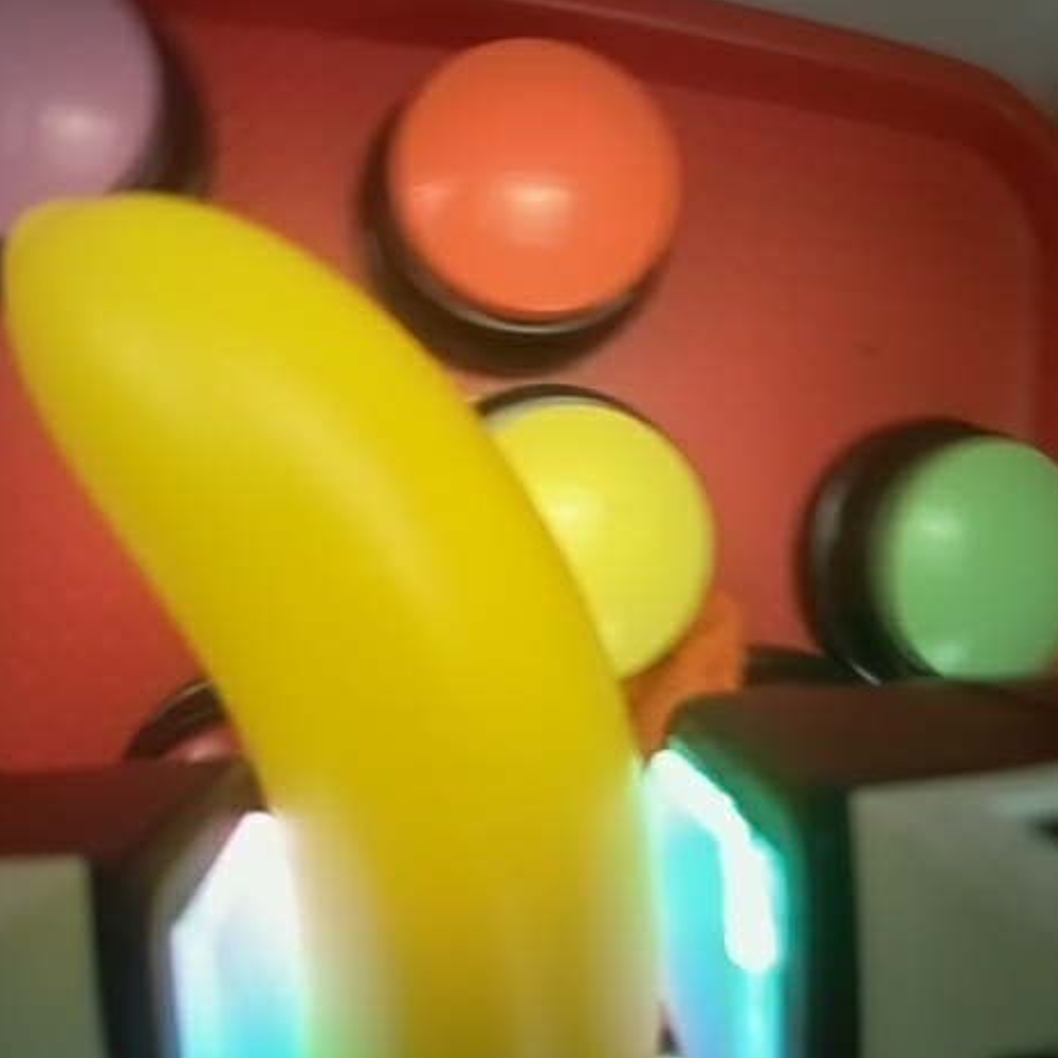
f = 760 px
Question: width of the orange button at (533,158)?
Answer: 7 cm

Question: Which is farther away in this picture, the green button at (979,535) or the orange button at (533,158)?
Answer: the green button

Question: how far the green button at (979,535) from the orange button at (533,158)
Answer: 16 cm

